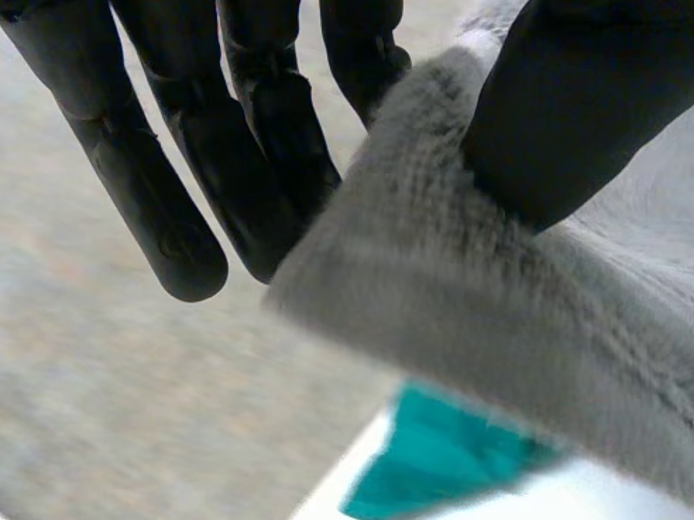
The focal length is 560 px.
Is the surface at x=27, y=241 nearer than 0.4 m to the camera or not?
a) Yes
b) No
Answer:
b) No
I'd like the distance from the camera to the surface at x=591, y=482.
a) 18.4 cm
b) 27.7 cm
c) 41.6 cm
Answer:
c) 41.6 cm
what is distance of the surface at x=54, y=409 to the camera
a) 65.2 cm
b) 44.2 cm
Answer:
a) 65.2 cm
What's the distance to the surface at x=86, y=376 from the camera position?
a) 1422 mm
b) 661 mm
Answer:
b) 661 mm
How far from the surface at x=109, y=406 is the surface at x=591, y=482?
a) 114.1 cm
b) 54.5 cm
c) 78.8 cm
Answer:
b) 54.5 cm
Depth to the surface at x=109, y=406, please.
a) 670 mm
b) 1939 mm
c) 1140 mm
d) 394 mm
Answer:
a) 670 mm
